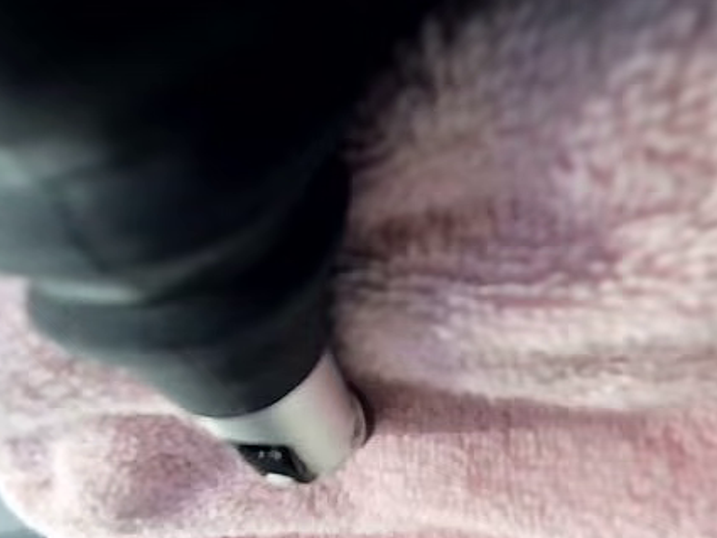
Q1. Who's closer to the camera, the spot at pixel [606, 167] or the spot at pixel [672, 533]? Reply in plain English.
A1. Depth-wise, of the spot at pixel [606, 167] and the spot at pixel [672, 533], the nearer is the spot at pixel [606, 167].

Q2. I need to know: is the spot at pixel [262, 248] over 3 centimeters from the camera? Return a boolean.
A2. True

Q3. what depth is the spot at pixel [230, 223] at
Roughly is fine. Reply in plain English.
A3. The photo places the spot at pixel [230, 223] at a depth of 6 centimeters.

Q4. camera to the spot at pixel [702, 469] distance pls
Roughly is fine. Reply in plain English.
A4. The range from the camera to the spot at pixel [702, 469] is 10 centimeters.

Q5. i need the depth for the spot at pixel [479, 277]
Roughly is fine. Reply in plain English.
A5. The spot at pixel [479, 277] lies at roughly 9 centimeters from the camera.

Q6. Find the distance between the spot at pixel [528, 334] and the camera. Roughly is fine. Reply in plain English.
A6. The estimated depth of the spot at pixel [528, 334] from the camera is 9 centimeters.

